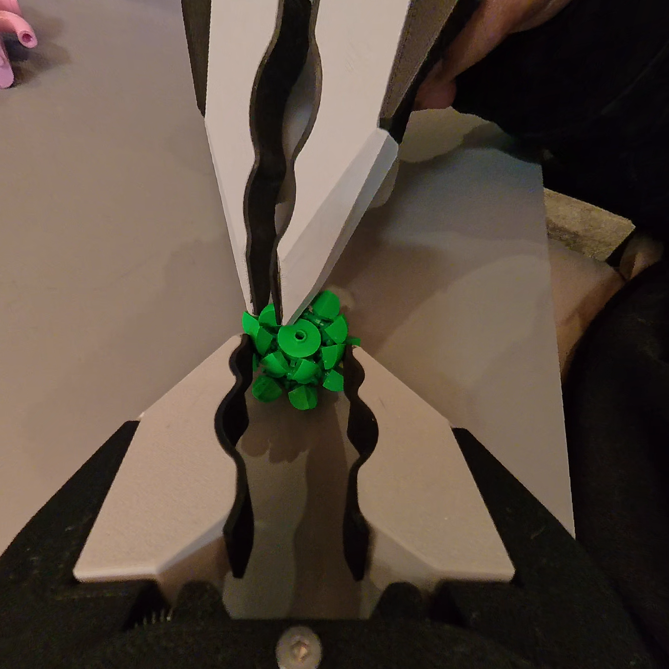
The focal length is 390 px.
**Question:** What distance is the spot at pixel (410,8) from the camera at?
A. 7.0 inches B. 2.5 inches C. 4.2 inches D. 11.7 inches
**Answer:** C.

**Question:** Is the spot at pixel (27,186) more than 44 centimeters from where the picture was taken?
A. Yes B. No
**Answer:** B.

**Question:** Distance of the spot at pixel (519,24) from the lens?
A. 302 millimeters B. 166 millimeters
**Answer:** B.

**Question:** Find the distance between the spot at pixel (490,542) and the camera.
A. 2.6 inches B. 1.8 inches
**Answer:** A.

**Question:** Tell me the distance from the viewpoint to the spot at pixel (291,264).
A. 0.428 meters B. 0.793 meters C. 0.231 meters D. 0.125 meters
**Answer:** D.

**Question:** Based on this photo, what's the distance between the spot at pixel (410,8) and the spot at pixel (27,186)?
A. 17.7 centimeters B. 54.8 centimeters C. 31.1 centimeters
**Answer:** A.

